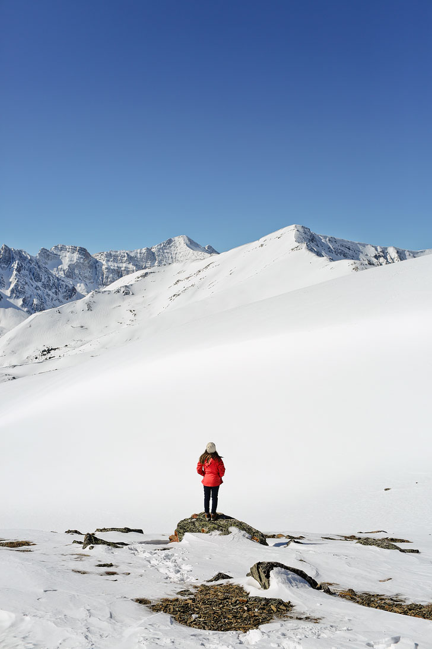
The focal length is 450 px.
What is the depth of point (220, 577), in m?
5.320
